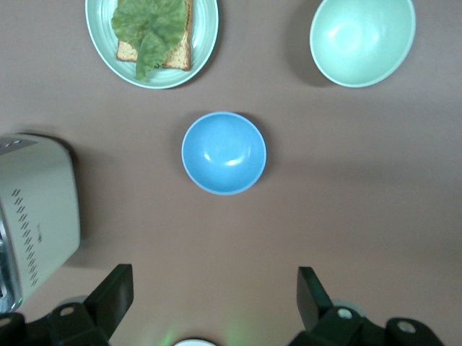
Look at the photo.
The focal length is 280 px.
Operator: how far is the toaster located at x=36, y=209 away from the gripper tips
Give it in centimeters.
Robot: 39.4 centimeters.
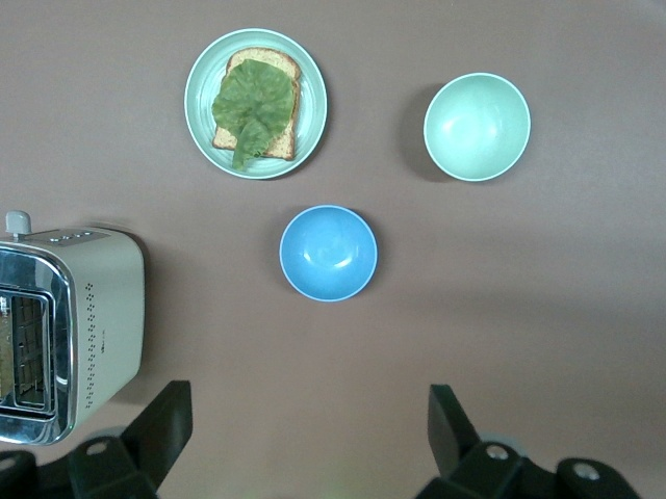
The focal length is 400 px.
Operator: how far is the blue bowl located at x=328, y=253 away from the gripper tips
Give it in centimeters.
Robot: 44.4 centimeters.
